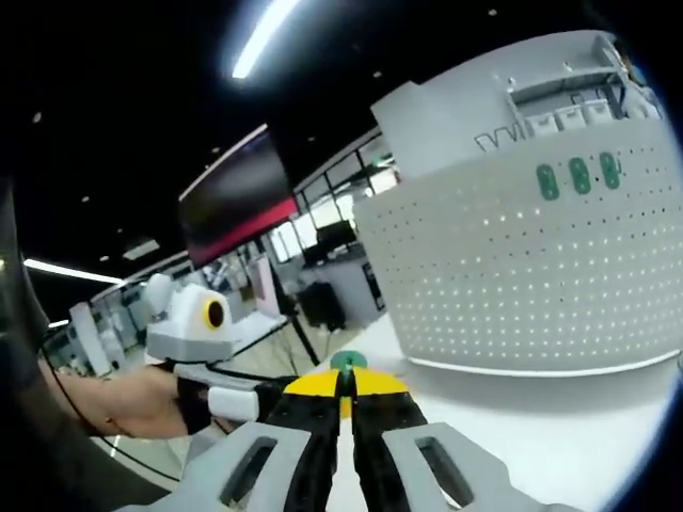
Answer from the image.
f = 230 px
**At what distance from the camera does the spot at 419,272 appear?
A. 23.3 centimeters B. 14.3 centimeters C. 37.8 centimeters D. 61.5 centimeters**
C. 37.8 centimeters

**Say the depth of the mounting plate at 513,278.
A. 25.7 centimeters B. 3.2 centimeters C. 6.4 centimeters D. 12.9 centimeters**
A. 25.7 centimeters

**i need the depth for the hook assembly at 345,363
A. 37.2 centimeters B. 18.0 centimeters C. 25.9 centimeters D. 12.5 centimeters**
D. 12.5 centimeters

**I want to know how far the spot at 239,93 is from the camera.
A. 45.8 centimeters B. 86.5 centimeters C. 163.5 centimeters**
C. 163.5 centimeters

